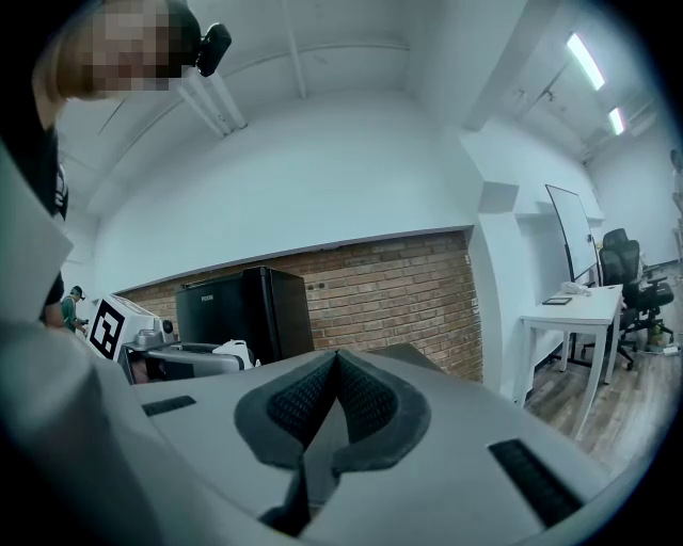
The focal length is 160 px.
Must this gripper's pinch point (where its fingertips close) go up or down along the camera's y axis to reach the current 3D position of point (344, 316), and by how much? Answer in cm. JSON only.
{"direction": "down", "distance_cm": 23.5}

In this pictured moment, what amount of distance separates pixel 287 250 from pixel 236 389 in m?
0.91

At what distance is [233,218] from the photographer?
957 millimetres

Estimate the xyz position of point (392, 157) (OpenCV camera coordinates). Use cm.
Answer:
(36.2, -79.6, 98.0)

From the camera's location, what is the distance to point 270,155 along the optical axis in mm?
1028

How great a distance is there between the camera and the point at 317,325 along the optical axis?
964 millimetres

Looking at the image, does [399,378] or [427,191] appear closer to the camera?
[399,378]

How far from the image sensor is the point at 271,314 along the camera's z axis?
0.42 meters

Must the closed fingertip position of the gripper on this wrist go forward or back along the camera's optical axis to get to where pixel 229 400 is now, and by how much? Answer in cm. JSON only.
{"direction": "back", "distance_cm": 6.7}

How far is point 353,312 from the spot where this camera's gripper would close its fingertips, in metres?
0.89

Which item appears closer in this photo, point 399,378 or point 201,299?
point 399,378

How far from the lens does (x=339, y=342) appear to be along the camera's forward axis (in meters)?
0.94

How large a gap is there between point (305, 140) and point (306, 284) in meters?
1.09

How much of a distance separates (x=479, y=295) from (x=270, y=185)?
164.5 cm

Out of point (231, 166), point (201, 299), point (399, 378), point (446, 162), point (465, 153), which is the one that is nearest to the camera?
point (399, 378)

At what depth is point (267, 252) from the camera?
0.91 metres

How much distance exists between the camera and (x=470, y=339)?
901 millimetres

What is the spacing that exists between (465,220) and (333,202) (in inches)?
34.67

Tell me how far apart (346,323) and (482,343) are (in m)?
1.02

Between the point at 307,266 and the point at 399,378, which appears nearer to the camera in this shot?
the point at 399,378

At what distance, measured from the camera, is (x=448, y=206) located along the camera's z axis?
2.986ft

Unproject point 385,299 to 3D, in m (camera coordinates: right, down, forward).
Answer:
(0.279, 0.185, 0.975)

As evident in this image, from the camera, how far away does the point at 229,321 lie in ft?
1.34

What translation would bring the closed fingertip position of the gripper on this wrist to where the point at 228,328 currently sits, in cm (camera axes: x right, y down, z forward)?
(-32.5, 12.3, 30.0)

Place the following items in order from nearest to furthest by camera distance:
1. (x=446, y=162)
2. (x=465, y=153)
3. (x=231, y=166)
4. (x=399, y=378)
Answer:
(x=399, y=378), (x=465, y=153), (x=446, y=162), (x=231, y=166)

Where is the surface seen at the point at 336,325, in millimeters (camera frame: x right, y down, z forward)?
(-27, 347, 961)

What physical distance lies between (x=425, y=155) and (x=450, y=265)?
83.7cm
